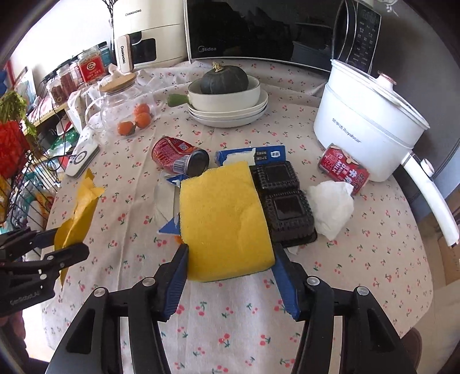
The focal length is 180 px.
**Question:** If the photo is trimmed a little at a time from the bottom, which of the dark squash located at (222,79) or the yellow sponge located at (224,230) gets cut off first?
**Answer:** The yellow sponge

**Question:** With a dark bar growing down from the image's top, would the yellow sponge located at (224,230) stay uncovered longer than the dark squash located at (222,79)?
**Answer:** Yes

